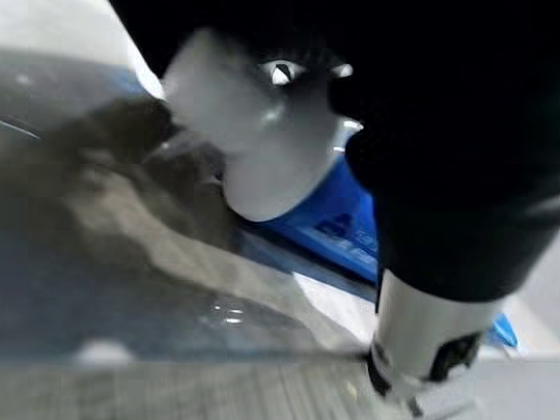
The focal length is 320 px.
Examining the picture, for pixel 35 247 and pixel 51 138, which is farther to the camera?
pixel 51 138

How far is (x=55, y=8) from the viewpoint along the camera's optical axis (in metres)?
0.153

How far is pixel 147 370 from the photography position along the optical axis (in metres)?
0.078

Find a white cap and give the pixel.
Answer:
(257, 141)

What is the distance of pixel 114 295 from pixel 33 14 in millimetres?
139

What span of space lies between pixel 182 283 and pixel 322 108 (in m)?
0.068

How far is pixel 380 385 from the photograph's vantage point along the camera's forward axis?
4.24 inches

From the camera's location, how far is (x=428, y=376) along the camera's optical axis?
9.0 centimetres

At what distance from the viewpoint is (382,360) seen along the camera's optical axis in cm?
9.9

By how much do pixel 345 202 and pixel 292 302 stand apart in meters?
0.040

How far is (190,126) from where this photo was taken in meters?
0.095

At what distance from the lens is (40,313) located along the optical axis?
66mm

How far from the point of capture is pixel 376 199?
0.217 feet

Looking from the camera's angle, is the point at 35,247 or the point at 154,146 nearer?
the point at 35,247

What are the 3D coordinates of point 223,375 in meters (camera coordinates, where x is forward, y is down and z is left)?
(0.091, 0.048, 0.016)

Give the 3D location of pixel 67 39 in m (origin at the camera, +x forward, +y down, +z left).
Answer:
(0.148, -0.072, 0.089)

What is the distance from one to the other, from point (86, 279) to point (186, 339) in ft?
0.086
